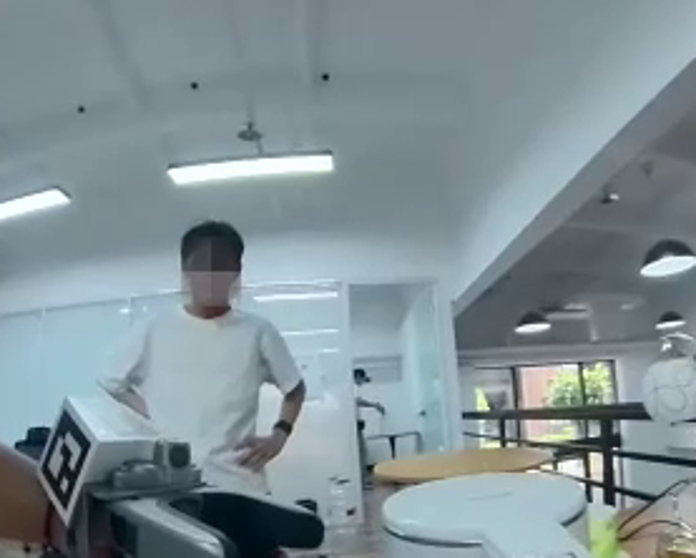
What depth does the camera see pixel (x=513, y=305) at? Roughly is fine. 543 cm
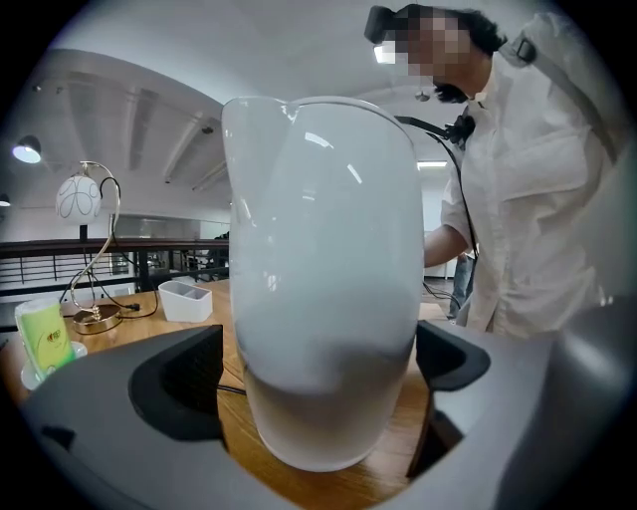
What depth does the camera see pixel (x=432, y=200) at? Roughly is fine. 368 cm
